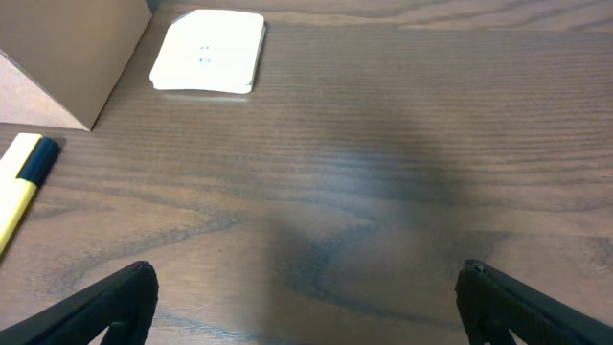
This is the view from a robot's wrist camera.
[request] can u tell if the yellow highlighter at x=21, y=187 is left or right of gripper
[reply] left
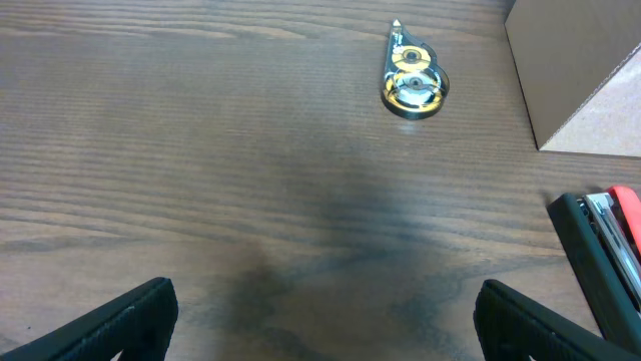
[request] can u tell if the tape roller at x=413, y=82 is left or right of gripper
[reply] right
